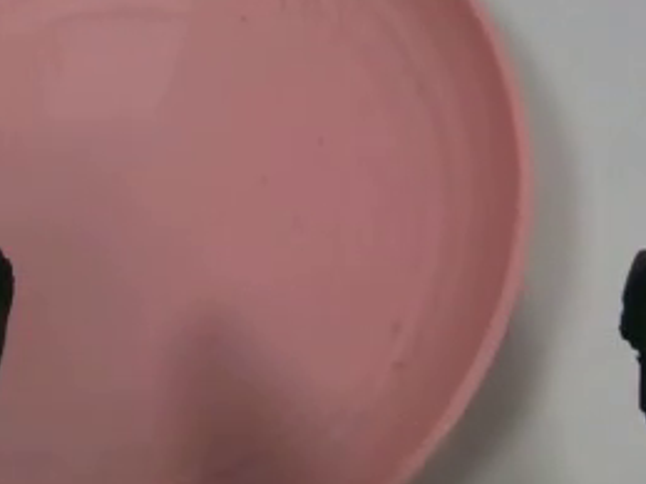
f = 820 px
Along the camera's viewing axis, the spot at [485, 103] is 16 cm out.
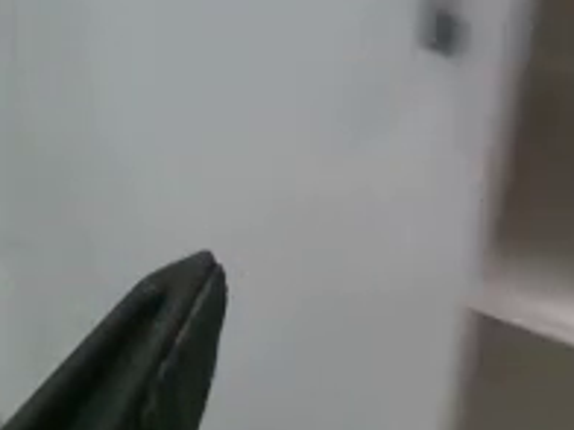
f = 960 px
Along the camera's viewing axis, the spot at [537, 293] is 63 cm out.
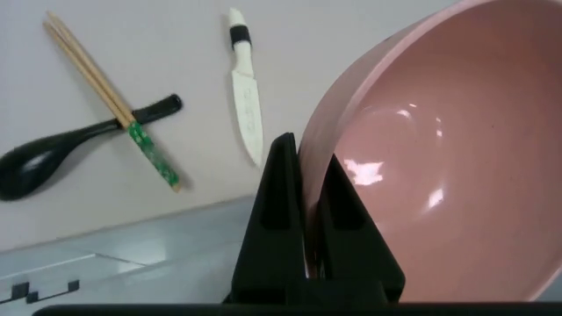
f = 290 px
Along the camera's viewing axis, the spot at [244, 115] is 31 cm out.
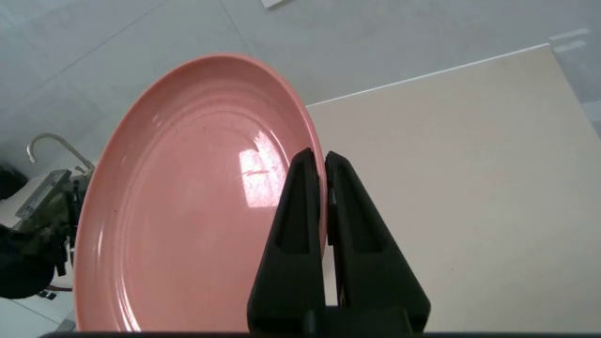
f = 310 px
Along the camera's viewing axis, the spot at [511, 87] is 53 cm out.
